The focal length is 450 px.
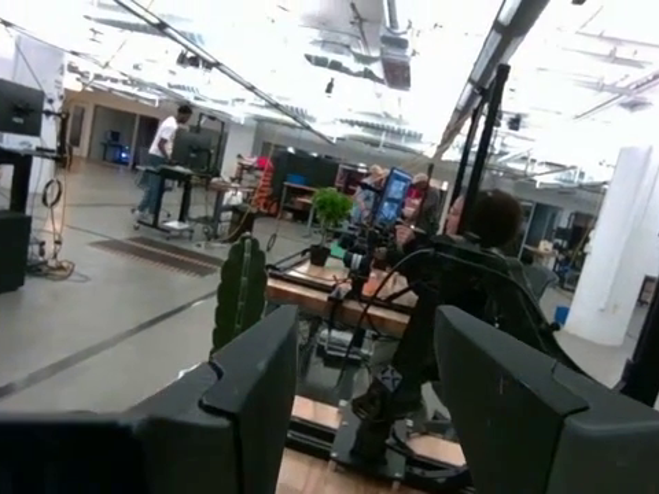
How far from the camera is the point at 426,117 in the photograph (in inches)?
206.04

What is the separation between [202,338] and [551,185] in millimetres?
4221

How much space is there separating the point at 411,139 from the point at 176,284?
122.95 inches

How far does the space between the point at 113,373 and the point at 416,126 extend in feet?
13.629

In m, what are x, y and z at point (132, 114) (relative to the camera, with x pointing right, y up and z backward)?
(-2.599, 1.749, -5.875)

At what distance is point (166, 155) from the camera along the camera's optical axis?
5807 millimetres

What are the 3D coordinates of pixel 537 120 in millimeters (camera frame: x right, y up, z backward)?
(2331, 1423, -4942)

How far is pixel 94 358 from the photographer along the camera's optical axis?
2.651 metres

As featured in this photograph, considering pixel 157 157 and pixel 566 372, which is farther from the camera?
pixel 157 157

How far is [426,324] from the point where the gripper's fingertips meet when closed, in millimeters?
558

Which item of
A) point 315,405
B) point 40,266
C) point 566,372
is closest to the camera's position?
point 566,372

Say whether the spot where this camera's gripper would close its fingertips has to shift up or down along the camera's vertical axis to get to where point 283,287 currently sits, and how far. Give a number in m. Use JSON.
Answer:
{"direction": "down", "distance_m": 0.149}

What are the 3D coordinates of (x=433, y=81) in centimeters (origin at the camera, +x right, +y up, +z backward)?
(119.3, 190.3, -510.1)

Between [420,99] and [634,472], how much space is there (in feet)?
18.218

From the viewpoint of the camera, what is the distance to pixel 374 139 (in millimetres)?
5393

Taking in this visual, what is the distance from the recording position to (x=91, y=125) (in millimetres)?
5936

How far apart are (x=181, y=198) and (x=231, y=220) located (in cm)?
74.0

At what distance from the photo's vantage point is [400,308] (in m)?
1.766

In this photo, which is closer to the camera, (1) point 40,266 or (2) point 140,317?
(2) point 140,317

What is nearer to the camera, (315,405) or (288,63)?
(315,405)

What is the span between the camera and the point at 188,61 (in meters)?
5.591

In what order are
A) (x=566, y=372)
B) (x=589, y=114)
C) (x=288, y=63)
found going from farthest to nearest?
(x=288, y=63) > (x=589, y=114) > (x=566, y=372)

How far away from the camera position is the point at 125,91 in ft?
18.698

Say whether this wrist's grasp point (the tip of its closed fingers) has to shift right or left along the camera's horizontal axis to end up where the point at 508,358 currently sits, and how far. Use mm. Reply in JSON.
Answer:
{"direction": "right", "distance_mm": 19}

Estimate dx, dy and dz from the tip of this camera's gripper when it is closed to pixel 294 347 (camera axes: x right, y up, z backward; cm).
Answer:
(-1.8, -0.1, 1.7)

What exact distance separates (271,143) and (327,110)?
0.839 metres

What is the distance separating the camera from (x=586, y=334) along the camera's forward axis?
4778mm
